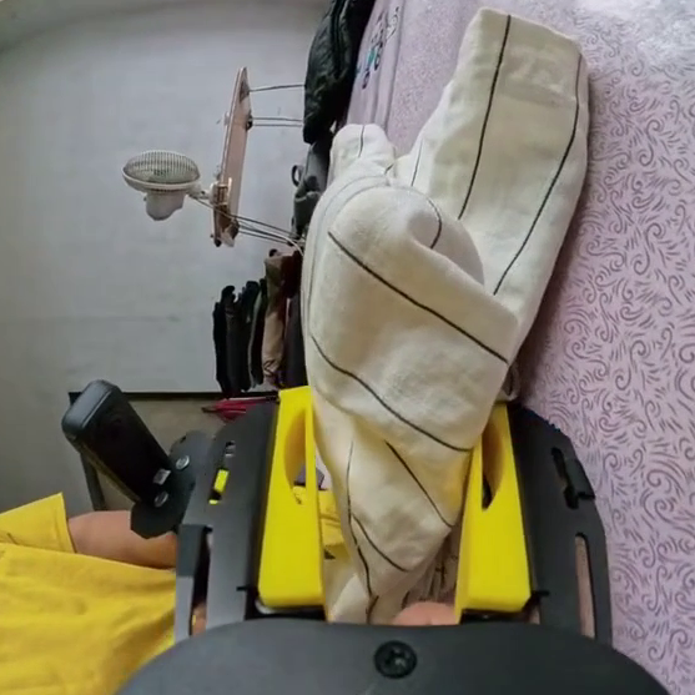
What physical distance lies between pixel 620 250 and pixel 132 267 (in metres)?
2.142

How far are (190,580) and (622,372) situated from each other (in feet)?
0.416

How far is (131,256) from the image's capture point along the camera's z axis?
5.721ft

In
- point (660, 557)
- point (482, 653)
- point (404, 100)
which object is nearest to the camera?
point (482, 653)

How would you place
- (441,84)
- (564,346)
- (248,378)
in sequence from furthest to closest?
(248,378) > (441,84) > (564,346)

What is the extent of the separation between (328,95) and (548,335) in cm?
92.7

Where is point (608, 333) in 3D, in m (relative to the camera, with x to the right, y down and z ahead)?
(0.081, -0.007, 0.091)

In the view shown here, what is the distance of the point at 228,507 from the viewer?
0.073m

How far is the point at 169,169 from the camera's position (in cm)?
96.7

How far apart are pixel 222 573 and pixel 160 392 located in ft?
7.115

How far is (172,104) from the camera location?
5.414 ft

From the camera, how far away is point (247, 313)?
145.1cm

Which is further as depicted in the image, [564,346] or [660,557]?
[564,346]

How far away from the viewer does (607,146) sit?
0.088m

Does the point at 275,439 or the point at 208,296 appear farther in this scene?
the point at 208,296

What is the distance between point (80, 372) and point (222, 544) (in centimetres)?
234.3

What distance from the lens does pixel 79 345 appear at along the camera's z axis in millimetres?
1759

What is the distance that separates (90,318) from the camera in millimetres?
1748

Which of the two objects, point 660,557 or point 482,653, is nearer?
point 482,653

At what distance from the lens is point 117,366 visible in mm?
1837

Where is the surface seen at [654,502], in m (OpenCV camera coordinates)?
(0.085, 0.041, 0.067)

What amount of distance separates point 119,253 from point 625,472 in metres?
2.209

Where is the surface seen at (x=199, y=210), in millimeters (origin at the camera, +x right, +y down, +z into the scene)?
(-816, -755, 1784)
